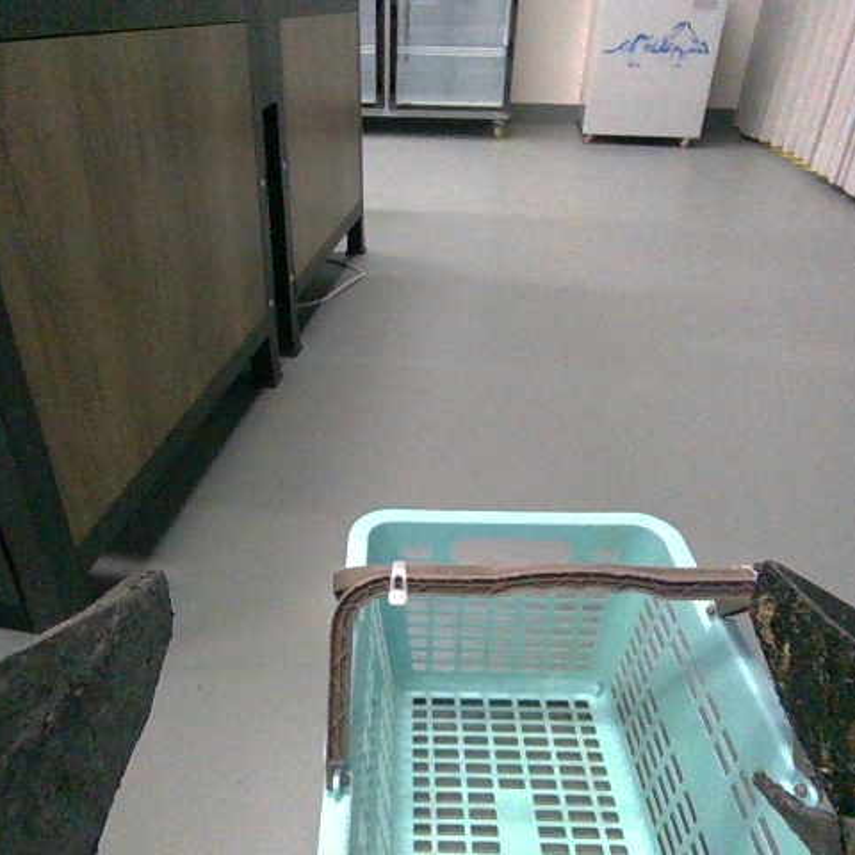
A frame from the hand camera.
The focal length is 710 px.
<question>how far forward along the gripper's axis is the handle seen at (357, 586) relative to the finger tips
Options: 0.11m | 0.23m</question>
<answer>0.23m</answer>
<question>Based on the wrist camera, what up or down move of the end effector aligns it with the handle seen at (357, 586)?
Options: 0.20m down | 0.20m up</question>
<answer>0.20m down</answer>
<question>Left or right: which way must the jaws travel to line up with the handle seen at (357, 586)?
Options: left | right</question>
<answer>left</answer>
